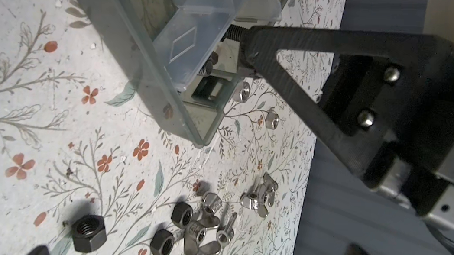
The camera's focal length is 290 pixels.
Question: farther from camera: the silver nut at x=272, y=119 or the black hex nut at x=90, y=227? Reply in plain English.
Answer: When the silver nut at x=272, y=119 and the black hex nut at x=90, y=227 are compared by camera distance, the farther is the silver nut.

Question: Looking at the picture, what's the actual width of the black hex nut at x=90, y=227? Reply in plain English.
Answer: To grasp the black hex nut at x=90, y=227, the gripper must open about 2.1 cm.

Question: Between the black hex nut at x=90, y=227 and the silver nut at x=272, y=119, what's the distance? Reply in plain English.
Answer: In the real scene, the black hex nut at x=90, y=227 and the silver nut at x=272, y=119 are separated by 32.1 cm, point to point.

